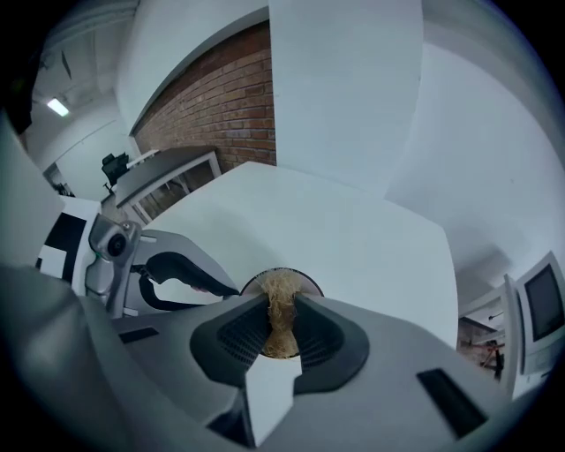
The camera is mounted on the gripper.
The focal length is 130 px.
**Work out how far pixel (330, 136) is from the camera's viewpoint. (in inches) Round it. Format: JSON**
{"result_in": 13}

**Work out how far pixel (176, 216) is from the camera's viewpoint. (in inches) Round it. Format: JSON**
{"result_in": 13}

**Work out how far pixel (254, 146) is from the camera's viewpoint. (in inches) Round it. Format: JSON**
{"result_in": 29}

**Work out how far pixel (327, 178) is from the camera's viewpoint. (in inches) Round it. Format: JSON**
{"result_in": 17}

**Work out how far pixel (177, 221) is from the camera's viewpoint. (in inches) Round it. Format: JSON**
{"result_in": 13}

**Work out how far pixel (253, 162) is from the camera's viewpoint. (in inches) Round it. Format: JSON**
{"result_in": 22}

